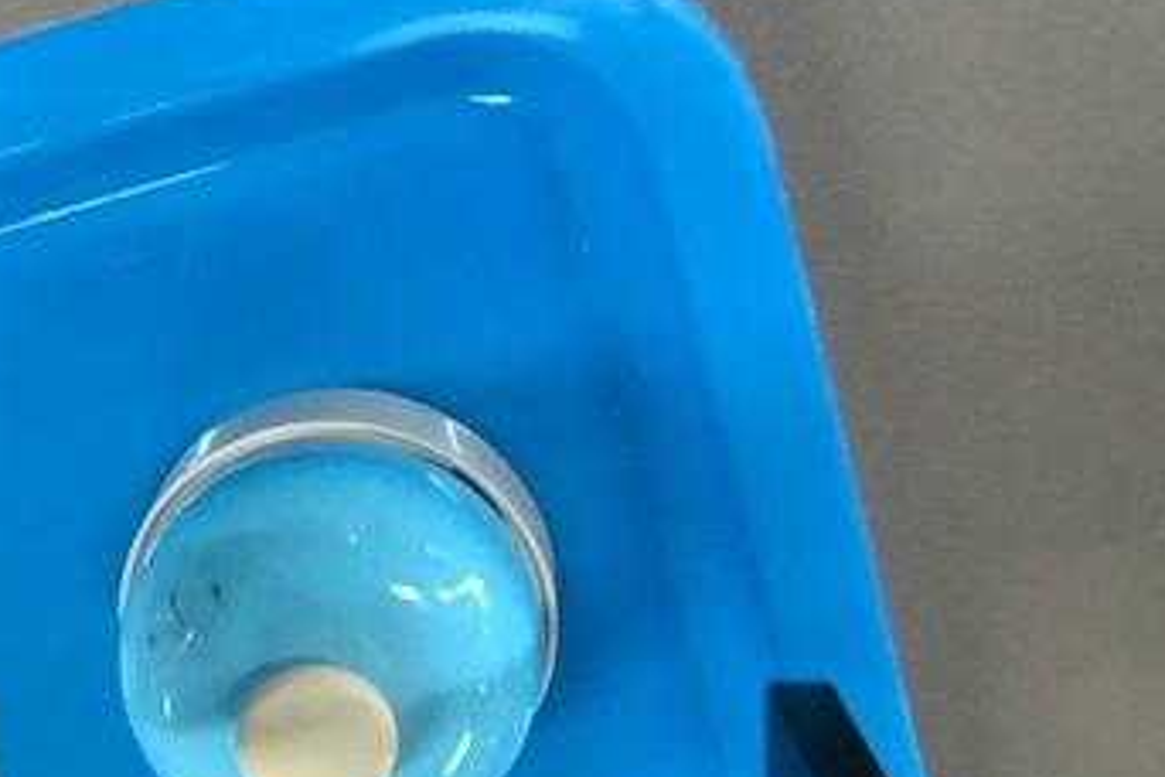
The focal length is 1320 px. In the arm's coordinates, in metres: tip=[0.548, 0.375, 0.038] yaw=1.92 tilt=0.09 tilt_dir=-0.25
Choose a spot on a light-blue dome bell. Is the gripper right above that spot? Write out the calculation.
Light-blue dome bell: pixel (335, 628)
Going straight down, the gripper lands at: (377, 710)
Offset right in the picture ≈ -0.005 m
Offset up in the picture ≈ 0.009 m
Picture right, in the arm's axes = (cos(yaw), sin(yaw)) = (cos(1.92), sin(1.92)) = (-0.342, 0.940)
Picture up, in the arm's axes = (-sin(yaw), cos(yaw)) = (-0.940, -0.342)
Move = offset right × picture right + offset up × picture up = -0.005 × (-0.342, 0.940) + 0.009 × (-0.940, -0.342) = (-0.007, -0.008) m
New position = tip + move = (0.548, 0.375) + (-0.007, -0.008) = (0.541, 0.367) m
Distance to move = √((-0.007)² + (-0.008)²) = 0.011 m
Lined up (within 0.02 m)? 0.011 < 0.02, so yes
